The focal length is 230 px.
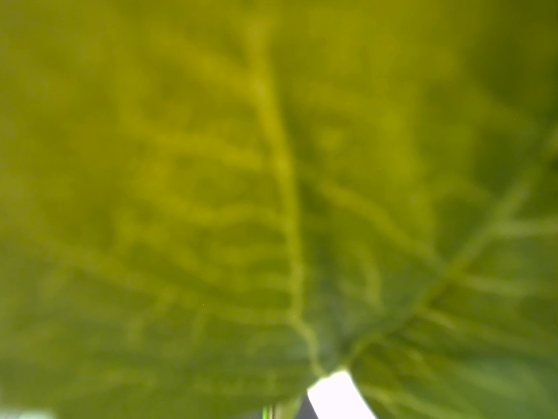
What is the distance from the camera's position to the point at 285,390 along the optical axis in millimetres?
63

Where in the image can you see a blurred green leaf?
(267, 181)

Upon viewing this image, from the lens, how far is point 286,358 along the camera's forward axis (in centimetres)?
7.2

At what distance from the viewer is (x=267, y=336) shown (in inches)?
2.64

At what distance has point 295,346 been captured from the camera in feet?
0.23

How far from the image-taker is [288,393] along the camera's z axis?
0.204ft

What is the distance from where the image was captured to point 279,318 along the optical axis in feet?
0.22

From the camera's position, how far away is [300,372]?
74mm
